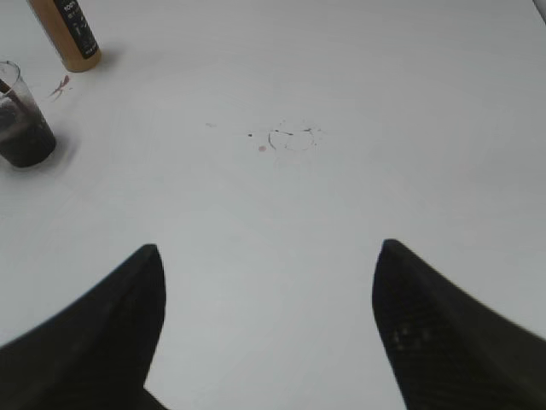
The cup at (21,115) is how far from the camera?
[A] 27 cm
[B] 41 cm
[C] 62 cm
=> B
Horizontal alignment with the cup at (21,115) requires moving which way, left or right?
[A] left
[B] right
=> A
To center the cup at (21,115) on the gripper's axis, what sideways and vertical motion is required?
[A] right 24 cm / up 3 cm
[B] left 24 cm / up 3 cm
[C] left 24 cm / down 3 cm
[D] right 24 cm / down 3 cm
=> C
